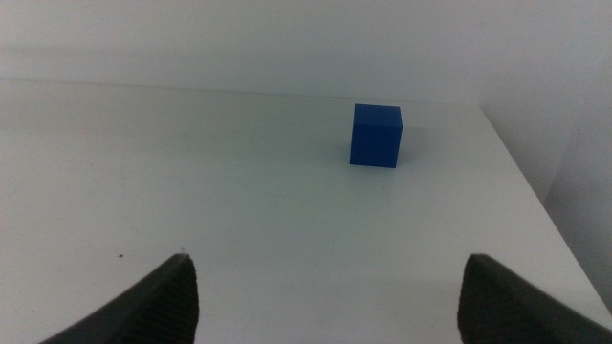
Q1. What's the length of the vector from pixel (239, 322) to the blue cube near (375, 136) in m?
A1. A string stretched from pixel (239, 322) to the blue cube near (375, 136) would measure 0.235 m.

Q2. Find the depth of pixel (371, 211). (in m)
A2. In this image, the depth of pixel (371, 211) is roughly 0.412 m.

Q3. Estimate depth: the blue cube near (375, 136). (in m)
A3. The estimated depth of the blue cube near (375, 136) from the camera is 0.448 m.

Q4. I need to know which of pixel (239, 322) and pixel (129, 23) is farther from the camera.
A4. Between pixel (239, 322) and pixel (129, 23), the one lying at greater depth is pixel (129, 23).

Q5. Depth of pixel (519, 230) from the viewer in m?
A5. By my estimate, pixel (519, 230) is 0.391 m from the camera.

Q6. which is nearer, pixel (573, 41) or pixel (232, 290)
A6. Of the two, pixel (573, 41) and pixel (232, 290), the one nearest the camera is pixel (232, 290).

